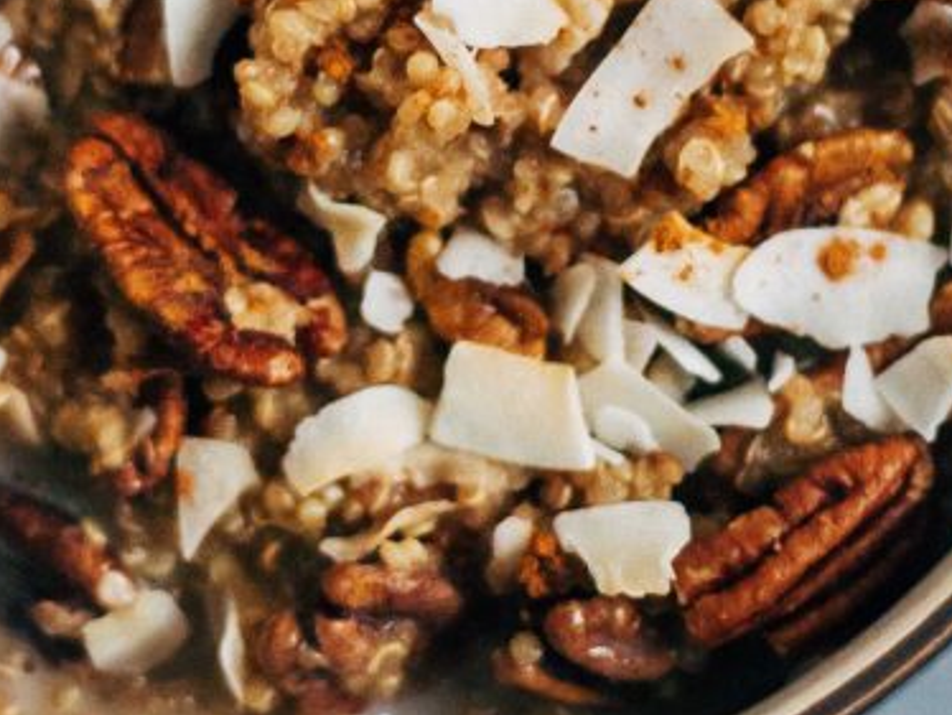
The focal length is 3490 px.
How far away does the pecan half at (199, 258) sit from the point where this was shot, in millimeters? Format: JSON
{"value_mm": 300}
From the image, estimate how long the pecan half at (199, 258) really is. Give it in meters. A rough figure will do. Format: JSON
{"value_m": 0.03}
